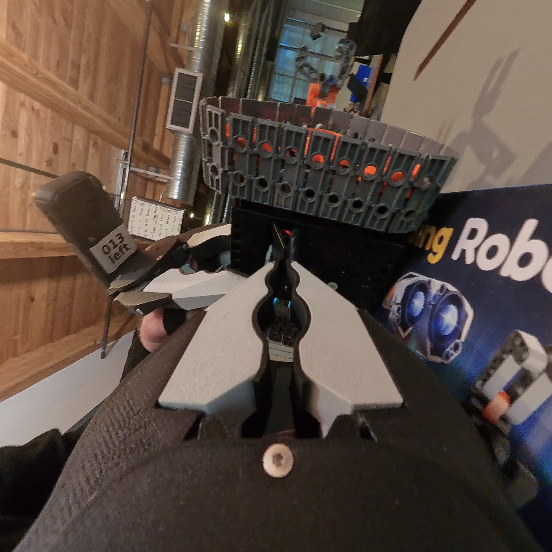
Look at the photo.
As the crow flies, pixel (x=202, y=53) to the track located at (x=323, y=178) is 4.25m.
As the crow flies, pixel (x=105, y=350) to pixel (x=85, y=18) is 3.28m.
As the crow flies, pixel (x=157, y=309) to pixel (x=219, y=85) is 5.70m.
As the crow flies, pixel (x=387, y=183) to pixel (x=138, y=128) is 4.36m.
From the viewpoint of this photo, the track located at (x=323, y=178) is 0.12m away.
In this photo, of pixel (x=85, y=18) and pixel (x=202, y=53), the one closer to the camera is pixel (x=85, y=18).
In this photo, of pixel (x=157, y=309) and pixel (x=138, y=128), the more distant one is pixel (x=138, y=128).
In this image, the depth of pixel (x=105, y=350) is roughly 2.92m.
